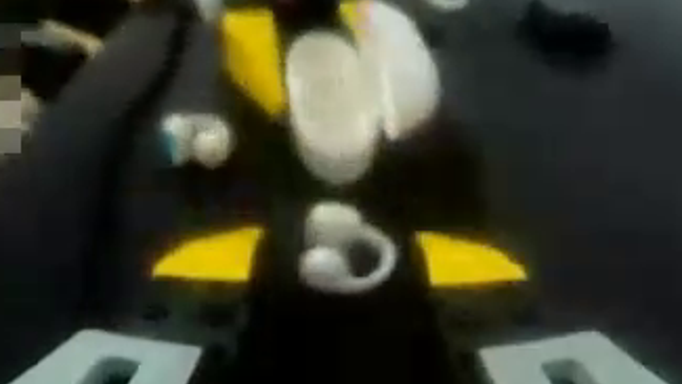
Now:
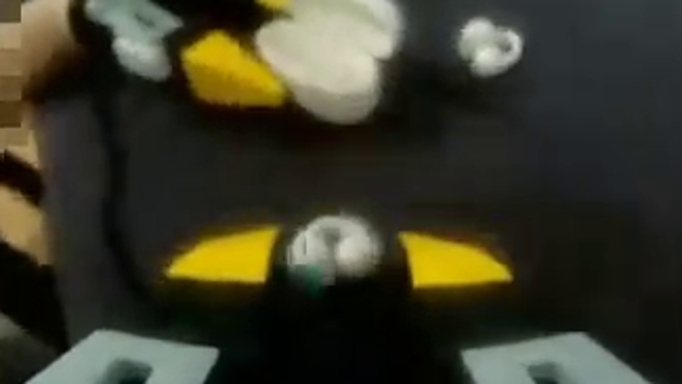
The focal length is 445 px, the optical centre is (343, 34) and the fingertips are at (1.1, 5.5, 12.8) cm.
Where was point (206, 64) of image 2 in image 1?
[236, 34]
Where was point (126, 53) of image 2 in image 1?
out of view
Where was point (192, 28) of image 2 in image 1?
out of view
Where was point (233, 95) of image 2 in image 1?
[245, 79]
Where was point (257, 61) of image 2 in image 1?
[278, 61]
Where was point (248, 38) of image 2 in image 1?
[288, 35]
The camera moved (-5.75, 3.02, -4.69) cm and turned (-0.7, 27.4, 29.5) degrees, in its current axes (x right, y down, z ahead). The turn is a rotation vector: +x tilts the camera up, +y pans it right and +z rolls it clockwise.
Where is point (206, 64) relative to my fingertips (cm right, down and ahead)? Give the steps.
Match in image 1: (236, 34)
Lens distortion: small
Without the rotation = (236, 34) rotated by (0.7, -27.4, -29.5) degrees = (-12, 159)
Disparity in x = -12 - 206 = -218 px
Pixels from centre = -12 - 343 = -355 px
Depth = (focal length × move right - pixels from centre × move ahead) / disparity = (445 × (-5.75) - (-355) × (-4.69)) / (-218) = (-2558.75 - 1664.95) / (-218) = -4223.7 / (-218) = 19.4 cm
Right of the camera = (x - centre x) × depth / focal length = (206 - 343) × 19.4 / 445 = -6.0 cm
Down from the camera = (y - centre y) × depth / focal length = (64 - 34) × 19.4 / 445 = 1.3 cm
Offset = (right, down, depth) - fingertips = (-6.0, 1.3, 19.4) - (1.1, 5.5, 12.8) = (-7.1, -4.2, 6.6) cm
Is that point where the fingertips would close? no
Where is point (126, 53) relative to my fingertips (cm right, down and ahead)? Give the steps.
Match in image 1: out of view, so can't triangulate
Depth ≈ 20.8 cm
Right of the camera ≈ -11.0 cm
Down from the camera ≈ 1.0 cm
Offset = (right, down, depth) - fingertips = (-11.0, 1.0, 20.8) - (1.1, 5.5, 12.8) = (-12.1, -4.5, 8.0) cm
Is that point where the fingertips would close? no
